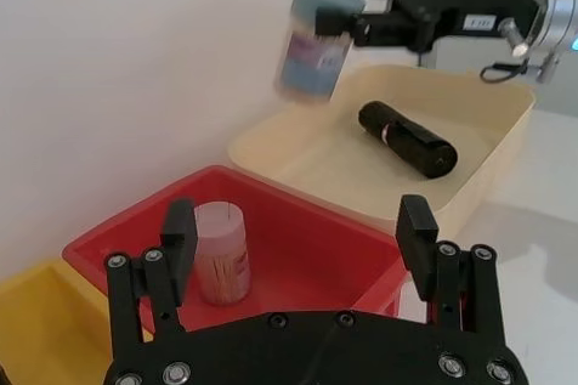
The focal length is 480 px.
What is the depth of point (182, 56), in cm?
50.1
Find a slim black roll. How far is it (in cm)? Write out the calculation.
Pixel: (407, 139)
Edge pixels: (396, 155), (416, 123)
Span in pixels = √((416 - 396)² + (155 - 123)²) = 38 px
Actual span ≈ 4.9 cm
Distance = focal length × actual span / span in pixels = 480 × 4.9 / 38 = 61.9 cm
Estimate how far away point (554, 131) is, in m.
0.755
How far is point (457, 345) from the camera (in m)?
0.118
